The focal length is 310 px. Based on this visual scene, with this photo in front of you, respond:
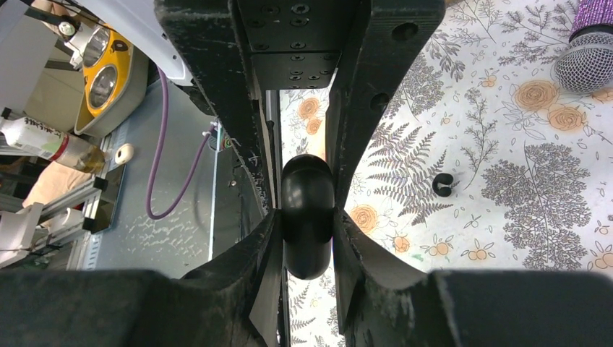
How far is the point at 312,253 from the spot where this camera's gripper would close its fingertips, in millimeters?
18

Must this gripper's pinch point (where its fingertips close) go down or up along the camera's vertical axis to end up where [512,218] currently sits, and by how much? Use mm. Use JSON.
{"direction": "down", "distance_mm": 23}

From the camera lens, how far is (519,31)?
0.378 metres

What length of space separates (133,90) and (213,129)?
1.133ft

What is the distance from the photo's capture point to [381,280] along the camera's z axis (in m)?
0.066

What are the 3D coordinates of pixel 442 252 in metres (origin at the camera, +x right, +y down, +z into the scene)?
(0.140, 0.080, 0.329)

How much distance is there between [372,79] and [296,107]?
42.7 cm

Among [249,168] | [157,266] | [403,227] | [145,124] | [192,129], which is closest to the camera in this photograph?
[249,168]

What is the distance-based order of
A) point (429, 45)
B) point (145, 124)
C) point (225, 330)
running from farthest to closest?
point (145, 124), point (429, 45), point (225, 330)

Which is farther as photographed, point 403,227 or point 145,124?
point 145,124

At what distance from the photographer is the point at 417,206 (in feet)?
1.184

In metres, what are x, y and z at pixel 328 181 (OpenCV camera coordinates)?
(0.008, 0.002, 0.139)

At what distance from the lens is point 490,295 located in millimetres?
31

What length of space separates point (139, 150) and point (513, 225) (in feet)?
2.501

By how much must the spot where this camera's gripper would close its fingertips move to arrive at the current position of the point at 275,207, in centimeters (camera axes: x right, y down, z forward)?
(-1.7, -0.3, 1.4)

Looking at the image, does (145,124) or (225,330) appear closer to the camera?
(225,330)

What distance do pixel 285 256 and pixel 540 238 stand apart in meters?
0.268

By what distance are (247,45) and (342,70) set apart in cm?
3.8

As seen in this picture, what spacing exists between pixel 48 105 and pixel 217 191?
2.737m

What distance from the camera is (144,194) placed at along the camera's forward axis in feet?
2.166

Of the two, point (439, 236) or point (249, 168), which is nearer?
point (249, 168)

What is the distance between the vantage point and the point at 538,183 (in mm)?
308

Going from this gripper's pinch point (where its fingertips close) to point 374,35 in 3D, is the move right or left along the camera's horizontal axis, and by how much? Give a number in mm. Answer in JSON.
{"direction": "right", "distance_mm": 20}

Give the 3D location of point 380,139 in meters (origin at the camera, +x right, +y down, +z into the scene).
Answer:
(0.095, -0.051, 0.420)

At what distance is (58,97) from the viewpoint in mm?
2482

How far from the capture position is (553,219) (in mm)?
291

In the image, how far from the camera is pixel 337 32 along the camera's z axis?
11.7 centimetres
